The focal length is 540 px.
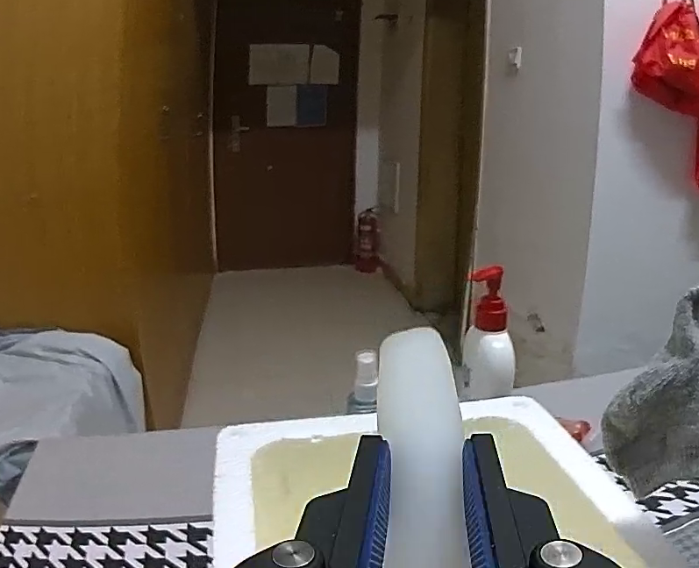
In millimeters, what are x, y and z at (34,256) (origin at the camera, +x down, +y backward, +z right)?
(-84, -1299, -867)

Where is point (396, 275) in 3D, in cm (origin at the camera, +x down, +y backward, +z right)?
(-5.3, -349.6, 30.6)

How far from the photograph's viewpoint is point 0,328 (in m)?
1.331

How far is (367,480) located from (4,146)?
1498 mm

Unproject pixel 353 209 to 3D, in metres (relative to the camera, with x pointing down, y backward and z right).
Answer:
(-0.551, -4.016, 0.021)

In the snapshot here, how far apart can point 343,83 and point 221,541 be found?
387.5cm

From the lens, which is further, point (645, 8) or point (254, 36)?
point (254, 36)

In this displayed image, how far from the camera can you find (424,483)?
12.0cm

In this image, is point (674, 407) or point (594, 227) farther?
point (594, 227)

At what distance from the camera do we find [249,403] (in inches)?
84.01

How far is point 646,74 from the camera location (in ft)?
4.100

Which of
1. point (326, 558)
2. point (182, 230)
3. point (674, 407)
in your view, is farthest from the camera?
point (182, 230)

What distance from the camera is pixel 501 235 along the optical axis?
6.660ft

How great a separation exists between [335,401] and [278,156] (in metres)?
2.223

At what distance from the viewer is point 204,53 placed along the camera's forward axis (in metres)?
3.182

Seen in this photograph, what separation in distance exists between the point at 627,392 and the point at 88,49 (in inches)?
56.03

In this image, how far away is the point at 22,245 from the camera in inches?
50.53

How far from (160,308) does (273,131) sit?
2281mm

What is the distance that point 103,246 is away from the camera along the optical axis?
133.1 centimetres

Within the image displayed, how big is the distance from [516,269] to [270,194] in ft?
7.795

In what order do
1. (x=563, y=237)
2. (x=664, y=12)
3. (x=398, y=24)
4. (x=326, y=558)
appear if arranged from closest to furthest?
(x=326, y=558), (x=664, y=12), (x=563, y=237), (x=398, y=24)

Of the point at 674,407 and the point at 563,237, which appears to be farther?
the point at 563,237

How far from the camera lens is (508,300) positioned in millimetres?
1996
